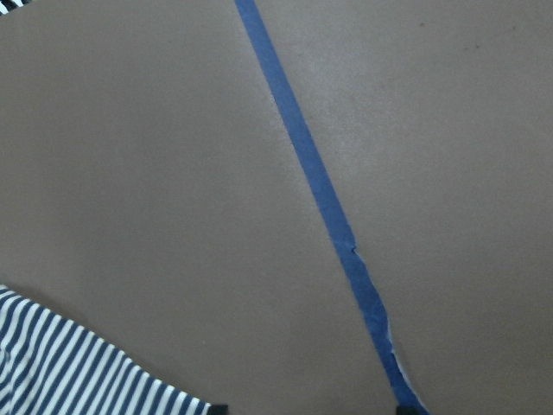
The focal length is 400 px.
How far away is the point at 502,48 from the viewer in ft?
0.625

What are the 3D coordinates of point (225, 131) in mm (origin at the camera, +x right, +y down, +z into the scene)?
(-27, -39, 209)

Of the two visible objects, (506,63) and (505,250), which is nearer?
(505,250)

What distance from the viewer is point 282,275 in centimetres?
18.4

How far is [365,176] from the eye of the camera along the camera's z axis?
0.188 metres

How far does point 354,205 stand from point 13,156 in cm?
19.8

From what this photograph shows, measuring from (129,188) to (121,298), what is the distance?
57 mm

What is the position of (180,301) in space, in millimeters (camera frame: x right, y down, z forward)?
(-46, 45, 191)

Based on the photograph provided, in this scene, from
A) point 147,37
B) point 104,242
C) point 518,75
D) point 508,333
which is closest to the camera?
point 508,333

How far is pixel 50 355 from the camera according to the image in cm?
19.3

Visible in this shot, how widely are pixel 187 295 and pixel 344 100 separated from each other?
0.122 metres

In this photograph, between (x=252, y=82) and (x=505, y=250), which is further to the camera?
(x=252, y=82)

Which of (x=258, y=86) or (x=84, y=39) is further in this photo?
(x=84, y=39)

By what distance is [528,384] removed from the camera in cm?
15.4

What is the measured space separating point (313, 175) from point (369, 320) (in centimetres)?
7.1

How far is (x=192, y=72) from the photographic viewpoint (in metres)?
0.222

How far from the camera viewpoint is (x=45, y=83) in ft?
0.792

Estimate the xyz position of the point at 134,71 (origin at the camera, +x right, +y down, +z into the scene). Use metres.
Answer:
(-0.083, -0.078, 0.230)

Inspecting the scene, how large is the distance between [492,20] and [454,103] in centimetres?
4.8

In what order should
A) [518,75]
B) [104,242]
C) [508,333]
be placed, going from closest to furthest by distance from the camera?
[508,333], [518,75], [104,242]

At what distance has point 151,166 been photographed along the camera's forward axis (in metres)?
0.212

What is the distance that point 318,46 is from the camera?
0.211 m

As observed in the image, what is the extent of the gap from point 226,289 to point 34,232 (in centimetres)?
11.5
